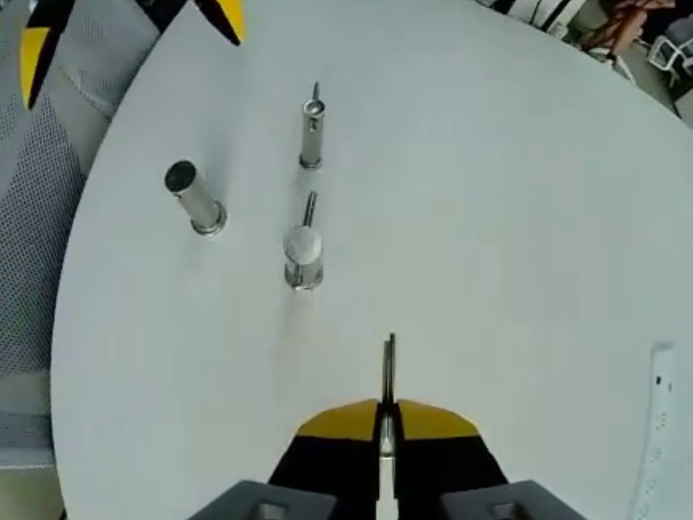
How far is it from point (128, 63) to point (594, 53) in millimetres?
2102

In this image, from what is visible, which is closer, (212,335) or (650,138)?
(212,335)

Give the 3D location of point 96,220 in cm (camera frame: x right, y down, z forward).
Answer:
(-19.9, -3.0, 21.4)

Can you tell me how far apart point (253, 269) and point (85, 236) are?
0.486ft

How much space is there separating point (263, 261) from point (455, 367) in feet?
0.497

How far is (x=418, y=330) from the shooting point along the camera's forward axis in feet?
0.739

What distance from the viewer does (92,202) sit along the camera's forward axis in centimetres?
21.7

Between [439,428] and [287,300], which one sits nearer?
[439,428]

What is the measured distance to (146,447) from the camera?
18.0cm

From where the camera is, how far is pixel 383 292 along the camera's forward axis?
229 millimetres

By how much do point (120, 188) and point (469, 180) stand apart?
28.5 centimetres

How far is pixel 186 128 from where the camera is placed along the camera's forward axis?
242 millimetres

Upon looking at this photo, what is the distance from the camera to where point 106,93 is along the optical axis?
240 mm

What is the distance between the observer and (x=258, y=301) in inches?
8.55

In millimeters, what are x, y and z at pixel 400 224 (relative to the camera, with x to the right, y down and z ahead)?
(39, -26, 243)

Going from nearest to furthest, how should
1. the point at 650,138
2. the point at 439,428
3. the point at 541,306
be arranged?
the point at 439,428 < the point at 541,306 < the point at 650,138

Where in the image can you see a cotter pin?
(389, 368)

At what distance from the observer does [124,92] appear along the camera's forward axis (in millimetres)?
259
